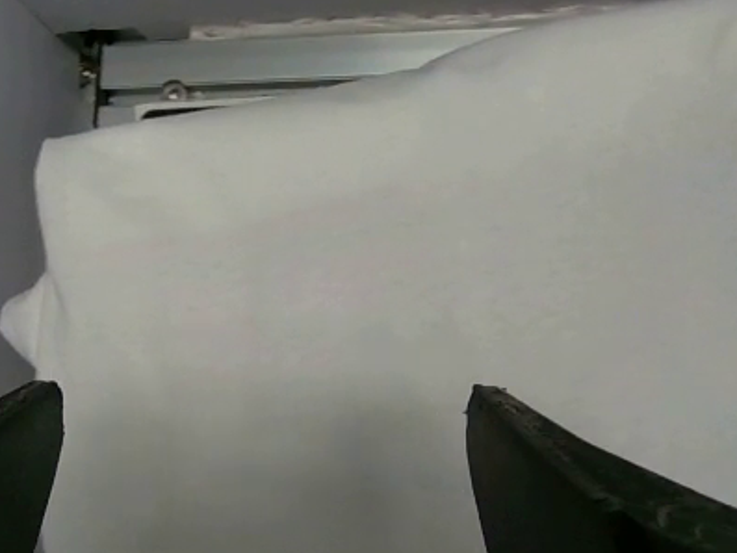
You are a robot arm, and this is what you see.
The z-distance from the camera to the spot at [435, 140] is 26 centimeters.
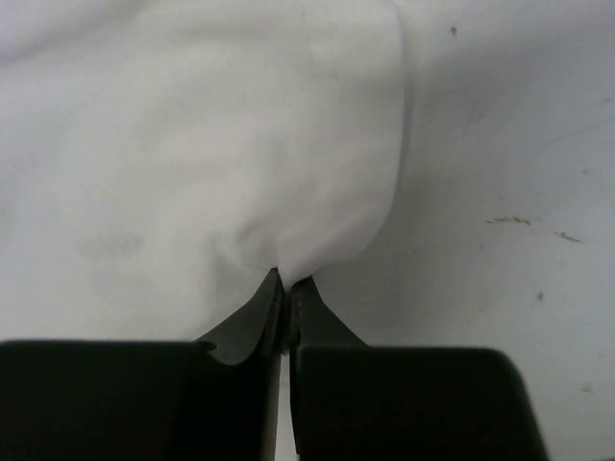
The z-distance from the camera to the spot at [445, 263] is 14 centimeters.
